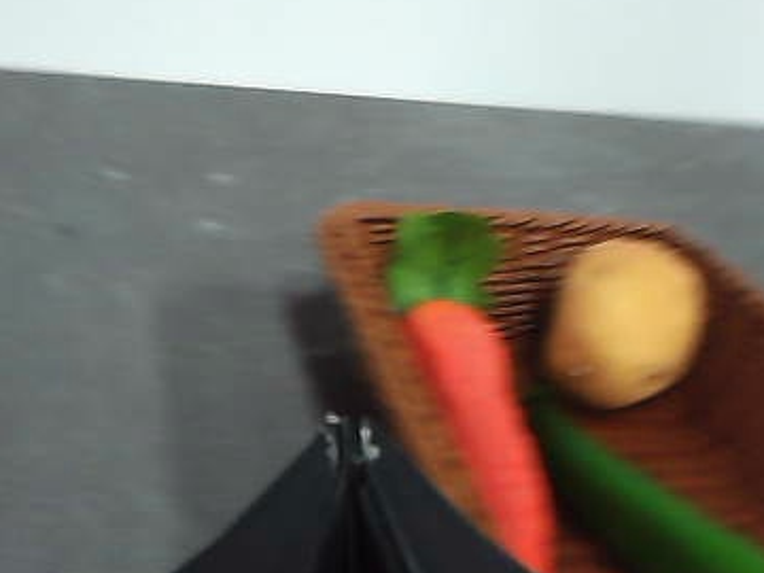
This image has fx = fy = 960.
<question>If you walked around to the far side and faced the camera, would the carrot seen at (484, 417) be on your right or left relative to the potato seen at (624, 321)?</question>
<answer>right</answer>
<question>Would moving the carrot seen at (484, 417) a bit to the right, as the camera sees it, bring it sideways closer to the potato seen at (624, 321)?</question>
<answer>yes</answer>
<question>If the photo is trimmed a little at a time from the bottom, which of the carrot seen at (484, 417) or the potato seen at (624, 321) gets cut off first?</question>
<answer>the carrot</answer>
